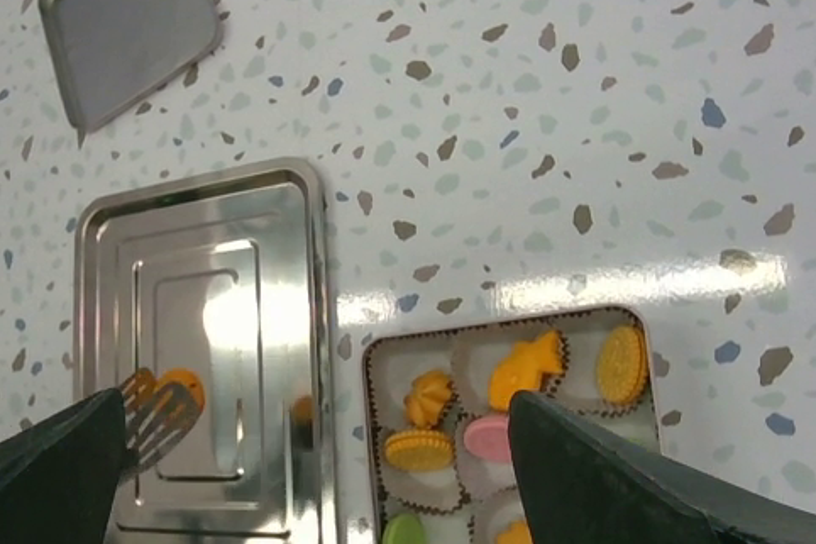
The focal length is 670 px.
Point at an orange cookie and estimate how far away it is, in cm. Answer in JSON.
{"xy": [622, 358], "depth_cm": 40.4}
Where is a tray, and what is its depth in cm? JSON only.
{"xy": [197, 270], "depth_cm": 58.4}
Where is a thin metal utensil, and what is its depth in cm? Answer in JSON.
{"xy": [163, 414], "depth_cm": 45.5}
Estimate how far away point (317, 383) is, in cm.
52.2
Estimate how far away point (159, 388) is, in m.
0.452
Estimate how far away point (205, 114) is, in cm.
59.9
